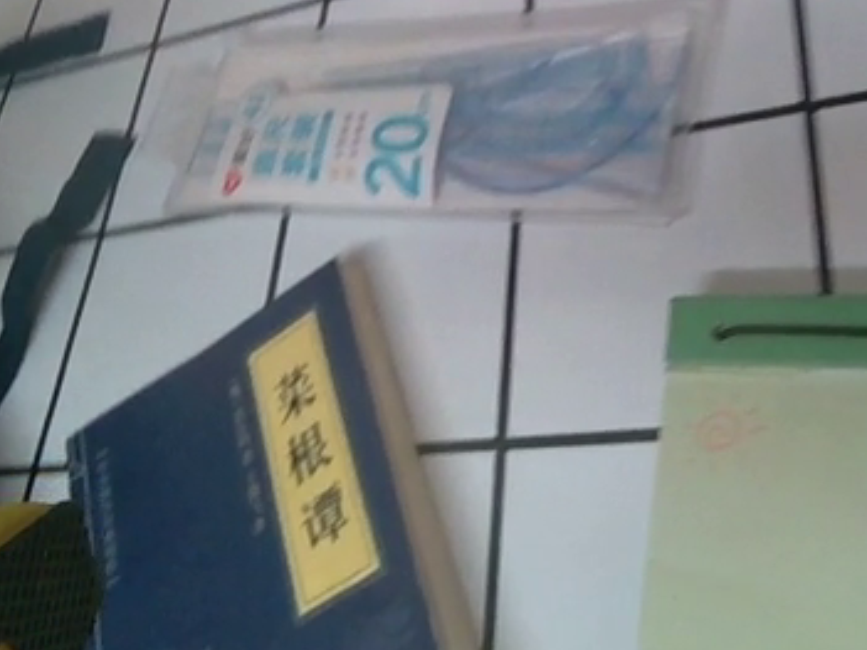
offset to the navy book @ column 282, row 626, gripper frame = left by 8 cm, down by 17 cm and forward by 13 cm
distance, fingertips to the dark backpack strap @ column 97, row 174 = 40 cm
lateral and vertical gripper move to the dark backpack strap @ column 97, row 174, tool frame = left by 20 cm and down by 12 cm
